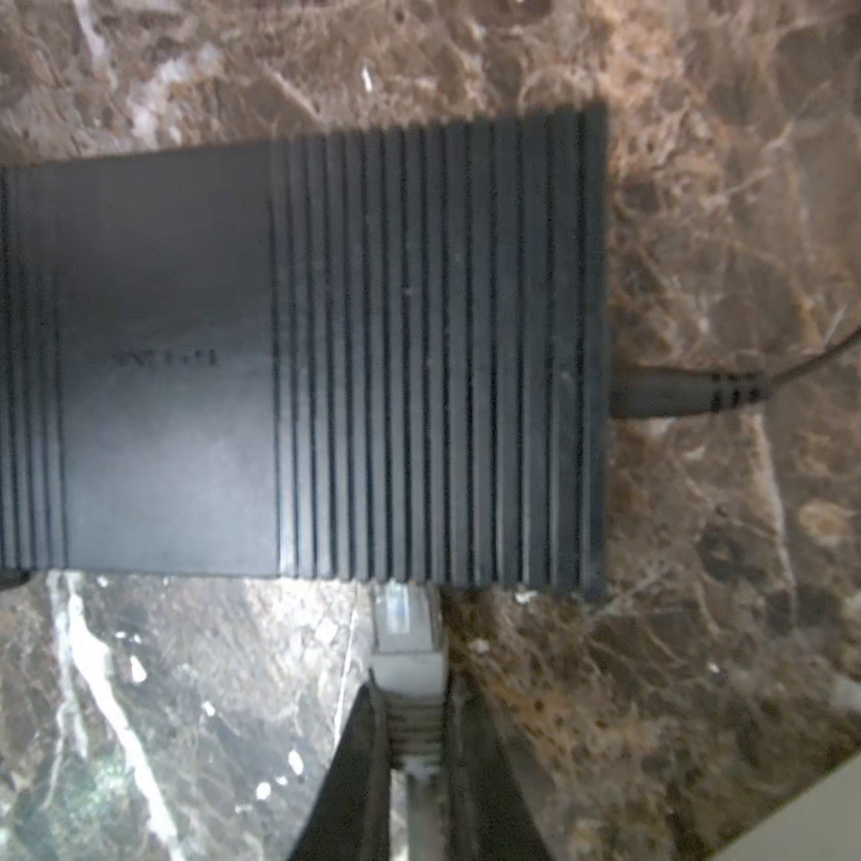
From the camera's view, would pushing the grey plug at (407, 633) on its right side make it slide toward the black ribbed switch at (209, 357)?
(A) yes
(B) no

A

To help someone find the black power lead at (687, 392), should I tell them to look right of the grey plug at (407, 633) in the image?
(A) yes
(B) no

A

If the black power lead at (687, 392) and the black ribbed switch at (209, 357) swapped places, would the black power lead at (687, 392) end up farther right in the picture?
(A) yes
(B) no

B

